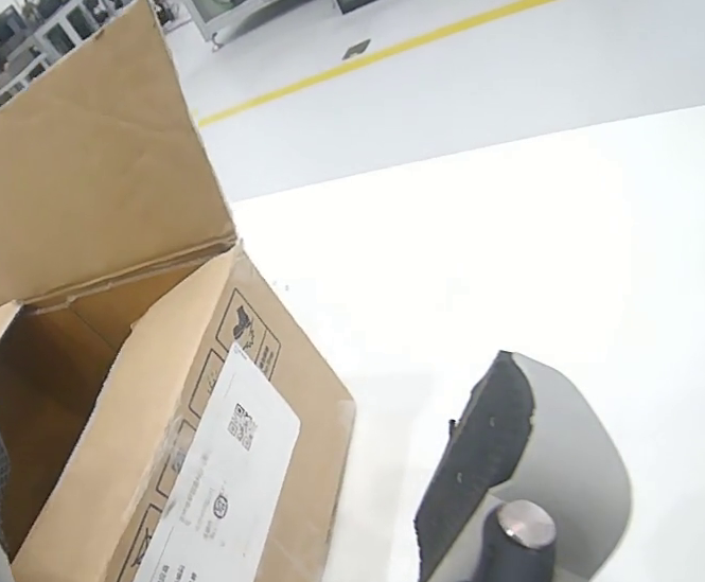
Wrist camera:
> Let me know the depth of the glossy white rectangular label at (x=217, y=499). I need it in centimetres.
20.9
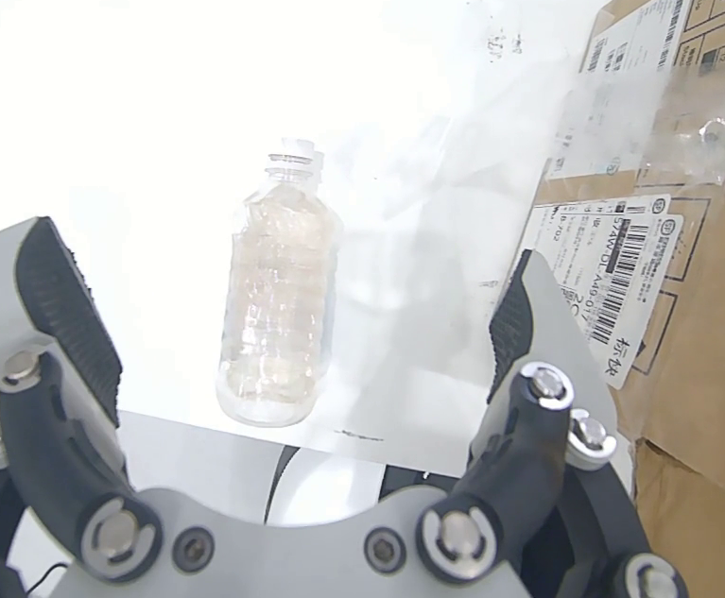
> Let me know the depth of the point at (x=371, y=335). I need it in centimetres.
34.3
